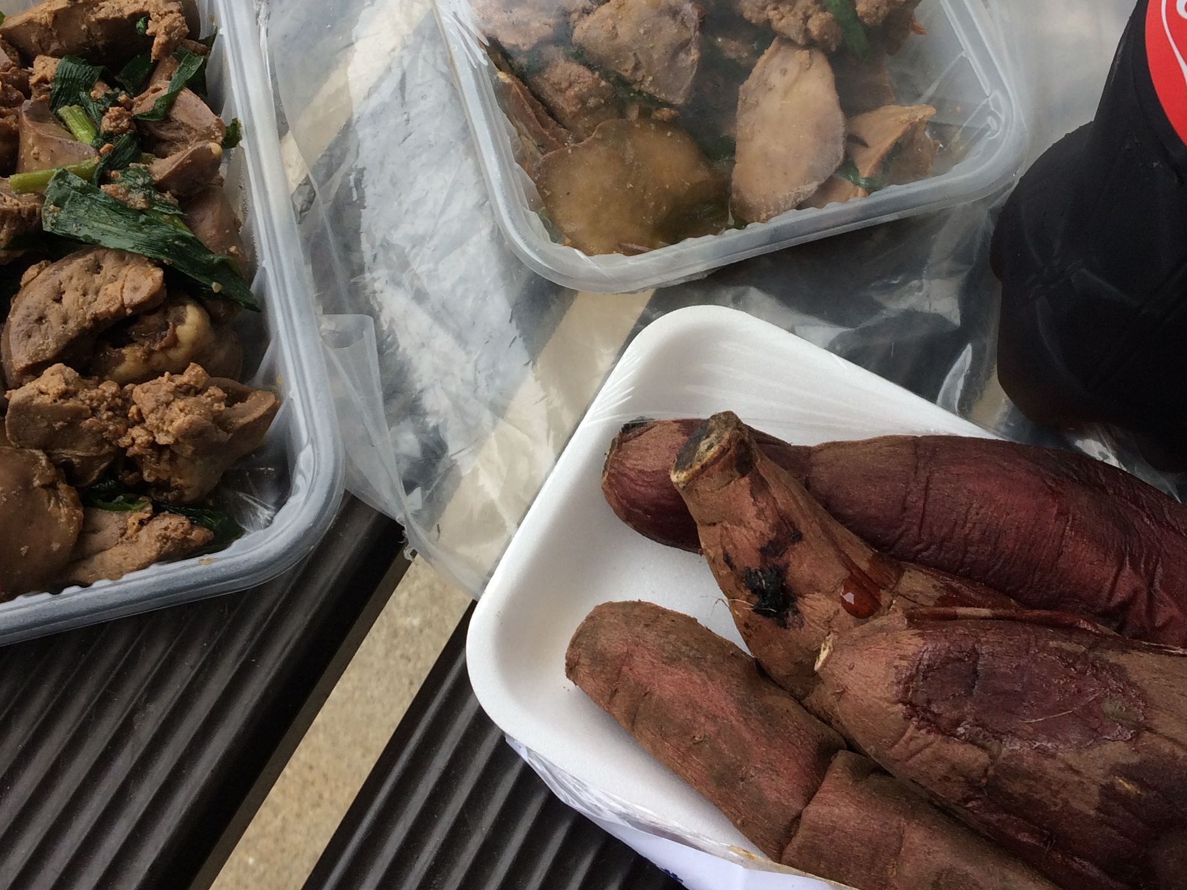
Find the distance between the baked sweet potato @ (1150, 600) and the camera. In centimetres, please.
27.9 centimetres.
How far off is the chopped green onion @ (140, 231) from whoever took this picture? In centimetres, please.
34.2 centimetres.
How far is pixel (950, 345) from where the picture was taken? In centimetres, please.
38.6 centimetres.
From this vantage point, how far off is pixel (228, 640)? In centimetres, please.
34.0 centimetres.
Where along the depth axis is pixel (47, 604), counting from the camera? In centimetres, please.
32.1 centimetres.
Estimate the distance between the camera and pixel (570, 357). In centimetres, please.
38.5 centimetres.
Estimate the distance that separates the baked sweet potato @ (1150, 600) and the chopped green onion @ (140, 231). In centimetres, please.
21.0 centimetres.
I want to know how far pixel (47, 604) is from pixel (228, 640). In centimetres, please.
3.8 centimetres.
